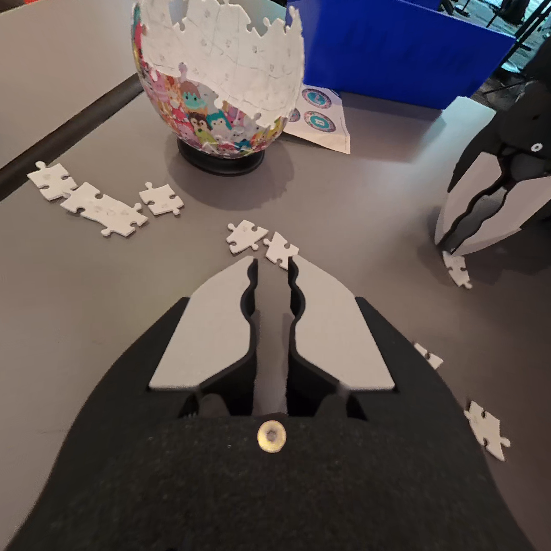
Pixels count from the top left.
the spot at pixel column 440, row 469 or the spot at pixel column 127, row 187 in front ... spot at pixel column 440, row 469
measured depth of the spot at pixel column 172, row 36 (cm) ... 19.0
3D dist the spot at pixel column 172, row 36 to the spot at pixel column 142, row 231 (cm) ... 16.3
